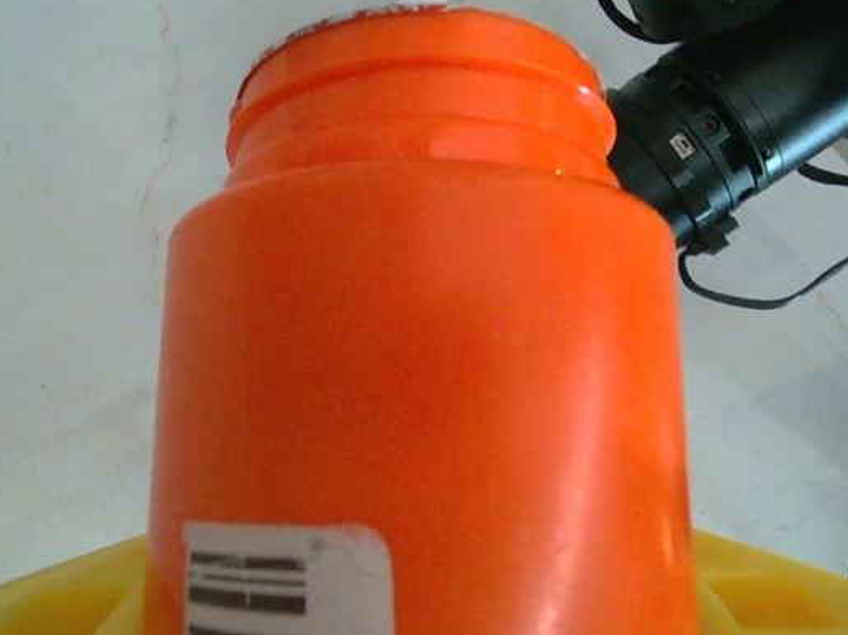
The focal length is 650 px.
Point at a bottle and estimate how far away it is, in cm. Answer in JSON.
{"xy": [424, 323], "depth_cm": 5.1}
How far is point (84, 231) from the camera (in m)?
0.255
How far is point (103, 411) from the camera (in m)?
0.228
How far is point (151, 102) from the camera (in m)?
0.296
